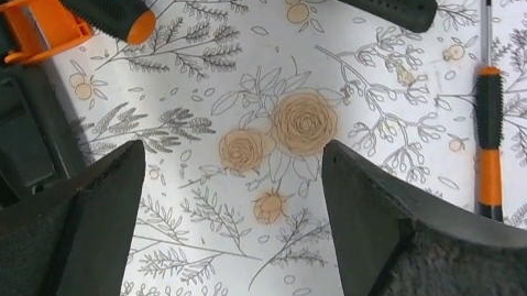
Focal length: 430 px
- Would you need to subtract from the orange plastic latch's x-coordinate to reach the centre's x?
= no
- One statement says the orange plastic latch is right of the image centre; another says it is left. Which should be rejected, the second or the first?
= the first
